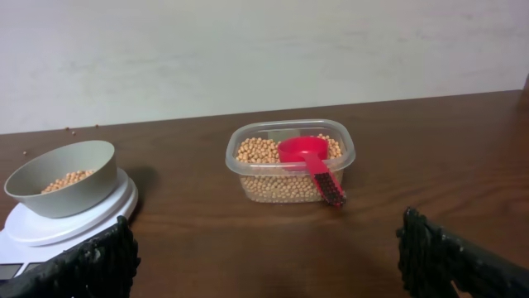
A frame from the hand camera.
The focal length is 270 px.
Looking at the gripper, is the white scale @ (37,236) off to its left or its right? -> Should be left.
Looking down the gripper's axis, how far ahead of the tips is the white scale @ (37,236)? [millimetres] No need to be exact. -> Around 157 mm forward.
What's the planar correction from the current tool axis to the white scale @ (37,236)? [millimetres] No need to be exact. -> It's 253 mm left and 144 mm down in the gripper's frame.
